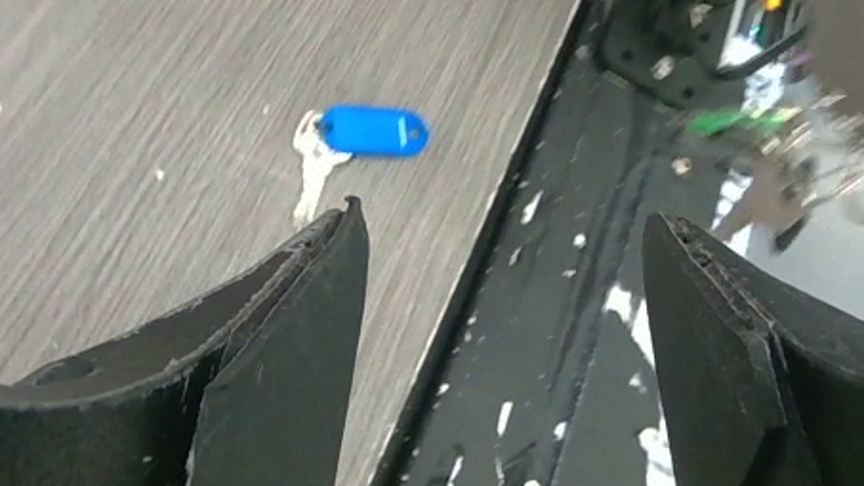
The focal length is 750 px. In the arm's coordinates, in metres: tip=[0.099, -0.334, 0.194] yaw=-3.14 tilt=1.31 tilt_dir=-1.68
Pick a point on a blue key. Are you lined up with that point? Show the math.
Blue key: pixel (353, 128)
Where the gripper would land if lowered vertically: (338, 347)
Gap right in the picture ≈ -0.003 m
Gap up in the picture ≈ 0.091 m
Picture right, in the arm's axes = (cos(yaw), sin(yaw)) = (cos(-3.14), sin(-3.14)) = (-1.000, -0.002)
Picture up, in the arm's axes = (-sin(yaw), cos(yaw)) = (0.002, -1.000)
Move = gap right × picture right + gap up × picture up = -0.003 × (-1.000, -0.002) + 0.091 × (0.002, -1.000) = (0.003, -0.091) m
Target = tip + move = (0.099, -0.334) + (0.003, -0.091) = (0.102, -0.425) m
Distance to move = √(0.003² + (-0.091)²) = 0.091 m
Lined up (within 0.02 m)? 0.091 ≥ 0.02, so no
